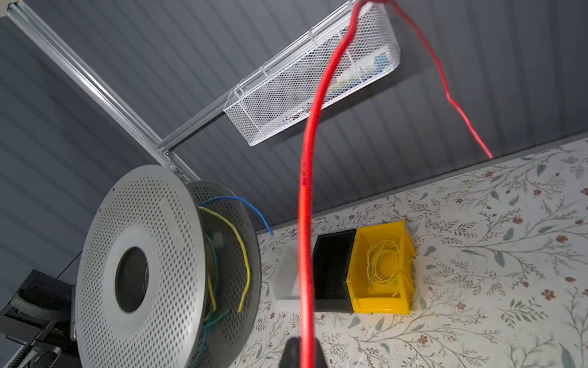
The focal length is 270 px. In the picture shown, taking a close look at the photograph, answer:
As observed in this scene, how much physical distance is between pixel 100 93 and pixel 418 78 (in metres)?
0.92

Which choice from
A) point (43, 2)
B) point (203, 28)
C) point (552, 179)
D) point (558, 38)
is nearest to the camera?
point (558, 38)

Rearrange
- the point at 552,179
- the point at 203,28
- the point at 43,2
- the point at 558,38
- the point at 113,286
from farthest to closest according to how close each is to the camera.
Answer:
the point at 43,2 > the point at 203,28 > the point at 552,179 > the point at 558,38 > the point at 113,286

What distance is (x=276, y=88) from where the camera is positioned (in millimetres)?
655

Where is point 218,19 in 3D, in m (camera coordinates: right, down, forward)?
(-0.174, -0.357, 0.659)

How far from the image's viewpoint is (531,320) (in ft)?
1.31

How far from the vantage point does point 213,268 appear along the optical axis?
0.847 feet

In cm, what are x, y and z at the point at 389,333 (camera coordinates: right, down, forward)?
(19.2, 28.2, 52.0)

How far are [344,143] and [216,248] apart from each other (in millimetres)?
576

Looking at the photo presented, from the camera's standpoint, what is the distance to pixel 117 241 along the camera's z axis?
0.880 feet

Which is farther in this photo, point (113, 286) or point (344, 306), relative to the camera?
point (344, 306)

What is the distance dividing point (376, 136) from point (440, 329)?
17.94 inches

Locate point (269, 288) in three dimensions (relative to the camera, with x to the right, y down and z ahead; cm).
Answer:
(-7.8, 31.0, 84.1)

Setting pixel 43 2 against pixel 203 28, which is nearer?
pixel 203 28

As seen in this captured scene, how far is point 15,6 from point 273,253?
0.96m

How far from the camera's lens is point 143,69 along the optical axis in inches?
31.92

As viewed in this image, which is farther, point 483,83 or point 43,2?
point 43,2

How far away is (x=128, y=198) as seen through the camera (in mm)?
271

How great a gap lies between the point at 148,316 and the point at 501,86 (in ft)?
2.39

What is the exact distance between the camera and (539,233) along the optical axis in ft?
1.57

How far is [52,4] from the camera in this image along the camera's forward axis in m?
0.76

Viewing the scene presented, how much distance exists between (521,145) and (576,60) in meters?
0.19

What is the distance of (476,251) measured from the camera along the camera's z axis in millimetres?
526
